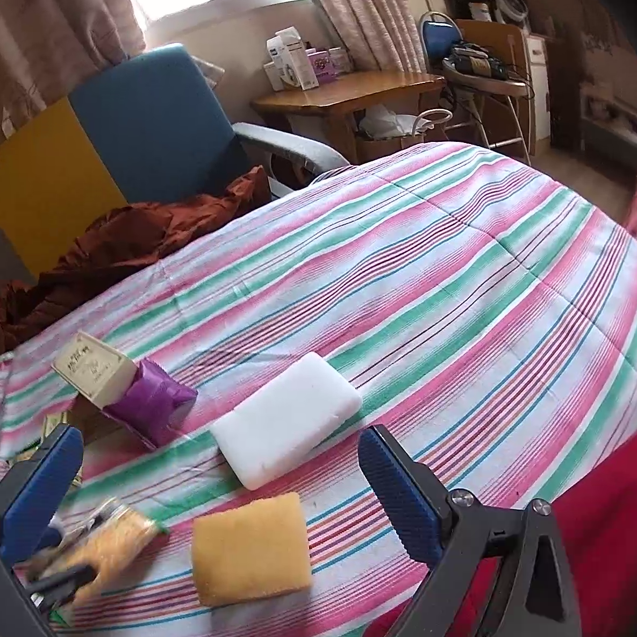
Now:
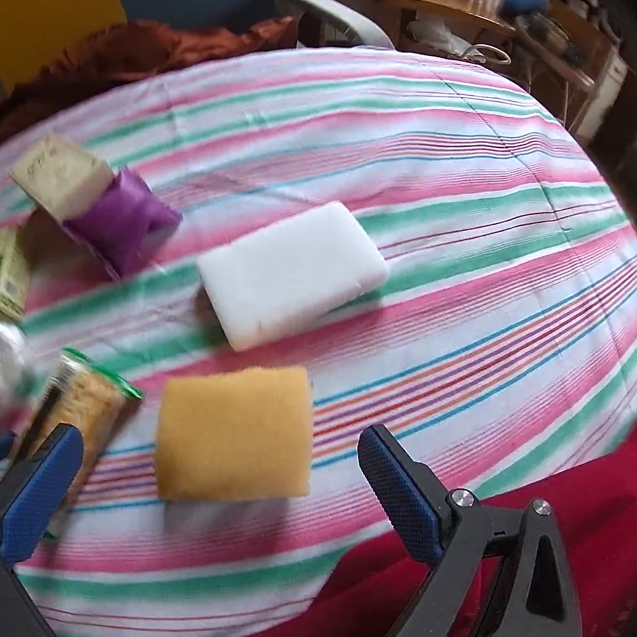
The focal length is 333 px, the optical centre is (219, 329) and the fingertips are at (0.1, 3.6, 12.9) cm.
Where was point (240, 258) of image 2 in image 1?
[242, 419]
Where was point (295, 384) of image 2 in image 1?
[290, 505]
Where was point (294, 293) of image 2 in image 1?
[287, 436]
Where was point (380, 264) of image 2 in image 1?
[352, 395]
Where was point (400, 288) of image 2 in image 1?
[378, 404]
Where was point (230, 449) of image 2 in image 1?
[246, 559]
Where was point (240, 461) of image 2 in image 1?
[255, 566]
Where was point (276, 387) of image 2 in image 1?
[275, 510]
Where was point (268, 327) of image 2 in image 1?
[270, 466]
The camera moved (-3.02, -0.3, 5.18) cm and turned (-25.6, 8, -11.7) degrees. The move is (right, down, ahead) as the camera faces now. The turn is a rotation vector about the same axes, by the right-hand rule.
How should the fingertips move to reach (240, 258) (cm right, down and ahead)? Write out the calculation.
In image 1: (242, 419)
Lens distortion: small
Without the rotation = (242, 419) rotated by (25.6, -8, 11.7) degrees = (192, 266)
Parallax in x = 192 - 240 = -48 px
Pixels from centre = 192 - 219 = -27 px
Depth = (focal length · move right - pixels from centre · move ahead) / parallax = (333 · (-3.02) - (-27) · 5.18) / (-48) = (-1005.66 - (-139.86)) / (-48) = -865.8 / (-48) = 18.0 cm
Right of the camera = (x - centre x) · depth / focal length = (240 - 219) · 18.0 / 333 = 1.1 cm
Down from the camera = (y - centre y) · depth / focal length = (258 - 329) · 18.0 / 333 = -3.8 cm
Offset = (right, down, depth) - fingertips = (1.1, -3.8, 18.0) - (0.1, 3.6, 12.9) = (1.0, -7.4, 5.1) cm
Between the fingers? no
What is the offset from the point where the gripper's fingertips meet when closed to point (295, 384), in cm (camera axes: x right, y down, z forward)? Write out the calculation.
In image 1: (290, 505)
Lens distortion: noticeable, but triangulation still works here
Without the rotation = (290, 505) rotated by (25.6, -8, 11.7) degrees = (219, 346)
Parallax in x = 219 - 295 = -76 px
Pixels from centre = 219 - 219 = 0 px
Depth = (focal length · move right - pixels from centre · move ahead) / parallax = (333 · (-3.02) - 0 · 5.18) / (-76) = (-1005.66 - 0) / (-76) = -1005.66 / (-76) = 13.2 cm
Right of the camera = (x - centre x) · depth / focal length = (295 - 219) · 13.2 / 333 = 3.0 cm
Down from the camera = (y - centre y) · depth / focal length = (384 - 329) · 13.2 / 333 = 2.2 cm
Offset = (right, down, depth) - fingertips = (3.0, 2.2, 13.2) - (0.1, 3.6, 12.9) = (2.9, -1.4, 0.3) cm
Between the fingers? maybe
